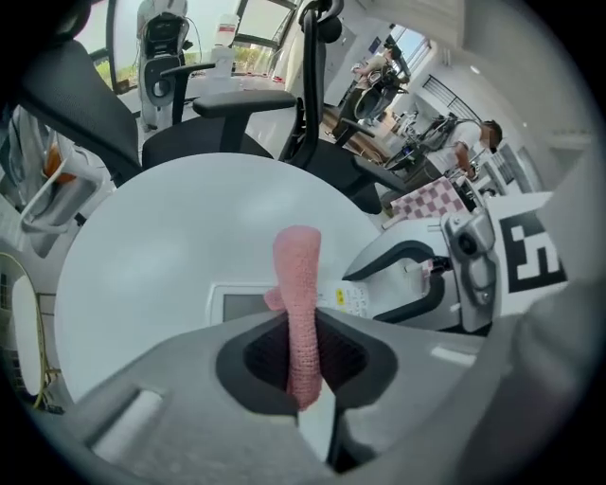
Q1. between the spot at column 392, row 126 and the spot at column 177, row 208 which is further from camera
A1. spot at column 392, row 126

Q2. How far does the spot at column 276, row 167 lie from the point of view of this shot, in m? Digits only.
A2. 0.217

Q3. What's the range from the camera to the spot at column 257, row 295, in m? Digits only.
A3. 0.123

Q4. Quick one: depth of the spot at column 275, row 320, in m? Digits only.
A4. 0.085

